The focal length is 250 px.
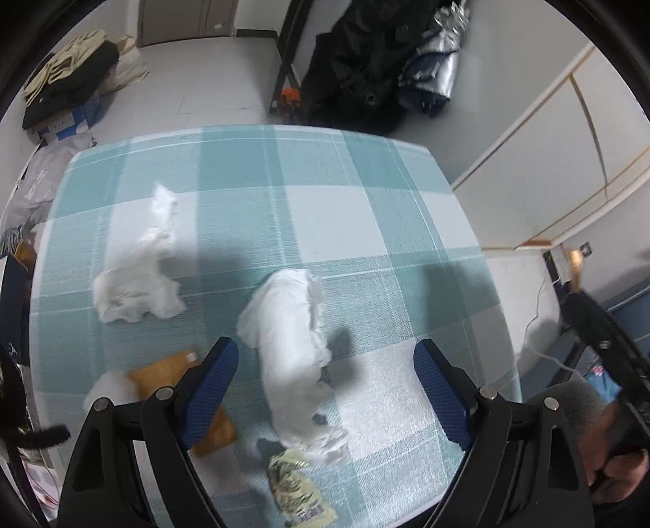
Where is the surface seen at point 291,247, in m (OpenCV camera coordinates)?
(-0.023, -0.021, 0.177)

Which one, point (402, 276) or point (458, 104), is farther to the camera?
point (458, 104)

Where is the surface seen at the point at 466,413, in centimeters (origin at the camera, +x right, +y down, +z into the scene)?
(4.6, 4.4, 6.2)

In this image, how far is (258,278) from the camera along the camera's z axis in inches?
6.37

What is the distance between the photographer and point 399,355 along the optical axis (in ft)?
0.568

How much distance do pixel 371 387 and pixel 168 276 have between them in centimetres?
15.5

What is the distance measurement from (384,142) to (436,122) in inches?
6.45

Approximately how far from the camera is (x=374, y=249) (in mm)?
200

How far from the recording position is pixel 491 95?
22.0 cm

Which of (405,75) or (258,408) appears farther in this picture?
(405,75)

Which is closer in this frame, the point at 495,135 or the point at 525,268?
the point at 495,135

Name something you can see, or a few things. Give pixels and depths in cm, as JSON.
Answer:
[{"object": "smaller gold wrapper", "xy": [175, 370], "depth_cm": 12.1}, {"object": "teal-and-white checked tablecloth", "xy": [365, 227], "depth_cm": 20.5}, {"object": "green-printed wrapper", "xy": [298, 491], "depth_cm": 10.8}, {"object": "crumpled white tissue", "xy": [294, 337], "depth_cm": 13.4}]

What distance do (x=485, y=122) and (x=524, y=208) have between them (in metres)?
0.380

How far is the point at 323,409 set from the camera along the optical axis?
14.4 cm

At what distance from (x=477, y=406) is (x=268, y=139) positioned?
250mm

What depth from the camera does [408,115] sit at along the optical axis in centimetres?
37.8

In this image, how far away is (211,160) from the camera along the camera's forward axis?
0.596 ft

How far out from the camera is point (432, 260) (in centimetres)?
21.6
